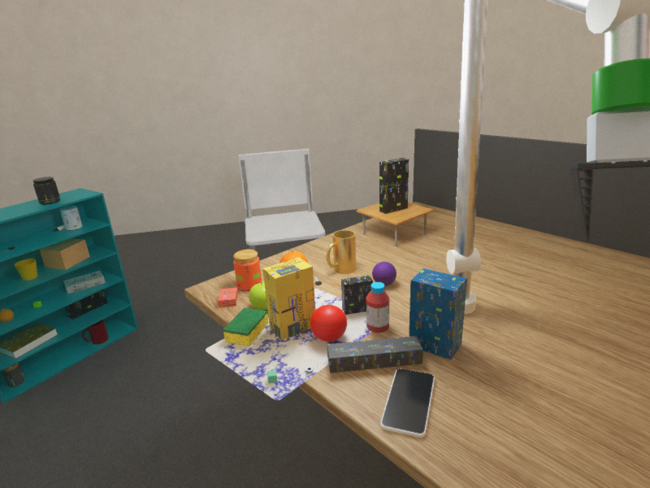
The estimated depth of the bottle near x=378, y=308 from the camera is 974 mm.
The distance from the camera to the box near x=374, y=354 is 871 mm.
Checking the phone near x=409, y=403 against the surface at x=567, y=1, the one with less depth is the surface at x=567, y=1.
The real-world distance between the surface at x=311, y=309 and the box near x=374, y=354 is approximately 203 mm.
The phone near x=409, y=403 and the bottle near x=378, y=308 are 241 mm apart.
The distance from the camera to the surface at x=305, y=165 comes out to 2634 mm.
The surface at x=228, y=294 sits 1155 mm from the camera.
